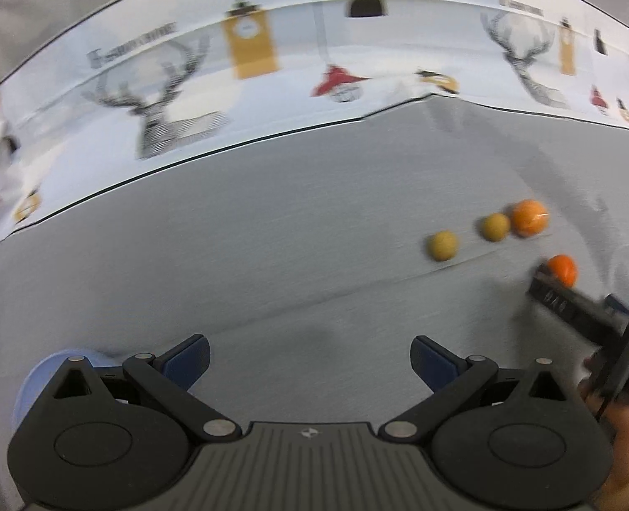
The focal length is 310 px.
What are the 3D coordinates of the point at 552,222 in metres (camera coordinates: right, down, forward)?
(0.254, -0.037, 0.257)

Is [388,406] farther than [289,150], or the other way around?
[289,150]

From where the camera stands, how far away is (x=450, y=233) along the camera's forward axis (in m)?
0.250

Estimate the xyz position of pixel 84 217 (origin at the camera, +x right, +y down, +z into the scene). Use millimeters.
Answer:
(-266, -46, 284)

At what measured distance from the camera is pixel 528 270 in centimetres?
23.8

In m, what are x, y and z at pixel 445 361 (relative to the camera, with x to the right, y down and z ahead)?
(0.049, 0.039, 0.103)

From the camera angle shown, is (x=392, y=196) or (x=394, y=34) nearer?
(x=392, y=196)

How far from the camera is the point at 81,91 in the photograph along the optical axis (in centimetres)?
29.6

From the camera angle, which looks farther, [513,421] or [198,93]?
[198,93]

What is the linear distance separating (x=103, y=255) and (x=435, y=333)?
0.317 metres

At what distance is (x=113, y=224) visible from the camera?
10.95 inches

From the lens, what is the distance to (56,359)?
0.187 m

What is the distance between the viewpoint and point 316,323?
228 mm

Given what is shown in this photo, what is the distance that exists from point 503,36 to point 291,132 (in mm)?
411

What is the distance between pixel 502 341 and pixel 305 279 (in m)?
0.172

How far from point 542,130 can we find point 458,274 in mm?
287

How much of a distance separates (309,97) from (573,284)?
1.178 ft

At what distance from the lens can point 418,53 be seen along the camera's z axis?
369mm

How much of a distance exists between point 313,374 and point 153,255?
0.589ft

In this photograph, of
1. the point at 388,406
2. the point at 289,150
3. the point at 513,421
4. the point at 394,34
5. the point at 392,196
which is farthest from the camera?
the point at 394,34

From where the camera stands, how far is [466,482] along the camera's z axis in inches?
1.55

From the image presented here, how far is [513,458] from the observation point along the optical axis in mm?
42

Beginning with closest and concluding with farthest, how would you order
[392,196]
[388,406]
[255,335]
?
[388,406] < [255,335] < [392,196]
